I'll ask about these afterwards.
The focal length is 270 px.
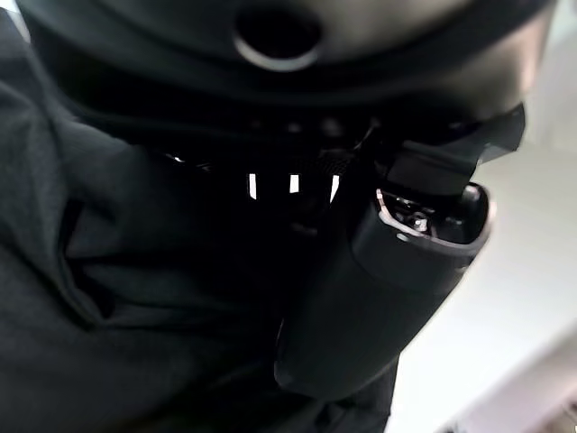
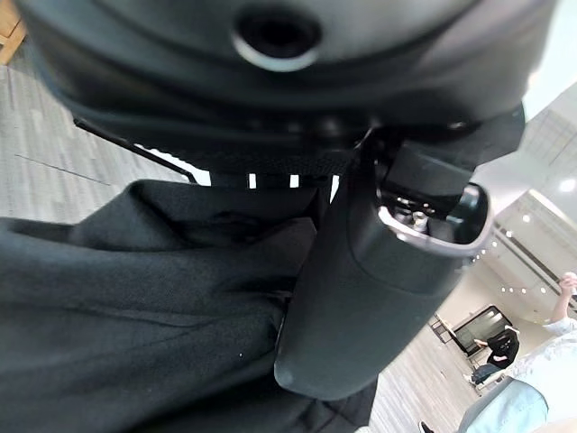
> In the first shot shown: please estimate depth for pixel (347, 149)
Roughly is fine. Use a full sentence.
The distance from the camera to pixel (347, 149) comes out to 63 millimetres.
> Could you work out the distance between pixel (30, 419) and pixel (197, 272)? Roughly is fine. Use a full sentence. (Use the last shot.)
From pixel (30, 419) to pixel (197, 272) it is 73 millimetres.
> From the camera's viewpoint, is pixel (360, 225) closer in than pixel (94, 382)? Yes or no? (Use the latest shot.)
Yes.
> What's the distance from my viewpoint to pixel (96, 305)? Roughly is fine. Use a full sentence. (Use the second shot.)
Pixel (96, 305) appears at a camera distance of 99 millimetres.
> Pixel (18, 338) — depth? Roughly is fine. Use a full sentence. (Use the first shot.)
Along the camera's viewing axis, pixel (18, 338) is 87 millimetres out.
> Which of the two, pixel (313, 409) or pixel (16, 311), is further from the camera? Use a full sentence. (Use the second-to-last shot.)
Measured from the camera, the farther of pixel (313, 409) and pixel (16, 311) is pixel (313, 409).
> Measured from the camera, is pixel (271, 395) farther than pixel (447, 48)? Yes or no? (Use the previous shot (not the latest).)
Yes.
